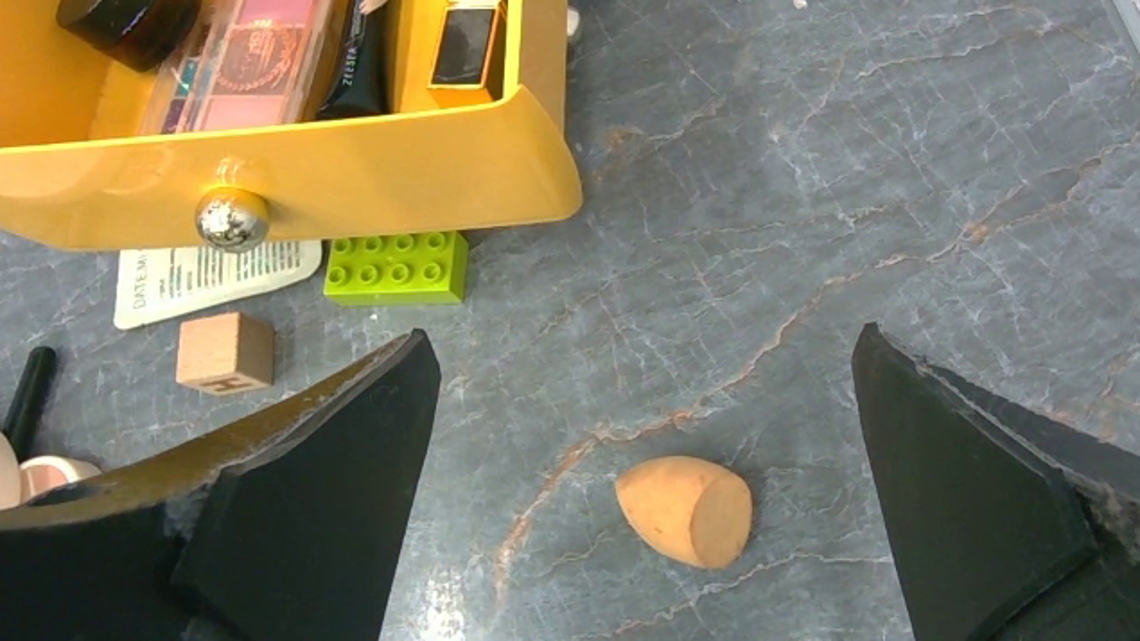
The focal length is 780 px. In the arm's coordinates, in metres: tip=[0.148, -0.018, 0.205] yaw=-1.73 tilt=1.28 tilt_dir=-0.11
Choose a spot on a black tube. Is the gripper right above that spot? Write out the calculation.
Black tube: at (361, 78)
Spot straight below the gripper: (709, 466)
Error right in the picture ≈ -0.124 m
Error up in the picture ≈ 0.137 m
Picture right, in the arm's axes = (cos(yaw), sin(yaw)) = (cos(-1.73), sin(-1.73)) = (-0.159, -0.987)
Picture up, in the arm's axes = (-sin(yaw), cos(yaw)) = (0.987, -0.159)
Move = error right · picture right + error up · picture up = -0.124 · (-0.159, -0.987) + 0.137 · (0.987, -0.159) = (0.155, 0.101) m
New position = tip + move = (0.148, -0.018) + (0.155, 0.101) = (0.303, 0.083) m
Distance to move = √(0.155² + 0.101²) = 0.185 m
Lined up (within 0.02 m)? 0.185 ≥ 0.02, so no
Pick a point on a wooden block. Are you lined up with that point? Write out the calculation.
Wooden block: at (225, 365)
Spot straight below the gripper: (709, 466)
Error right in the picture ≈ -0.218 m
Error up in the picture ≈ 0.048 m
Picture right, in the arm's axes = (cos(yaw), sin(yaw)) = (cos(-1.73), sin(-1.73)) = (-0.159, -0.987)
Picture up, in the arm's axes = (-sin(yaw), cos(yaw)) = (0.987, -0.159)
Move = error right · picture right + error up · picture up = -0.218 · (-0.159, -0.987) + 0.048 · (0.987, -0.159) = (0.082, 0.208) m
New position = tip + move = (0.148, -0.018) + (0.082, 0.208) = (0.230, 0.190) m
Distance to move = √(0.082² + 0.208²) = 0.224 m
Lined up (within 0.02 m)? 0.224 ≥ 0.02, so no
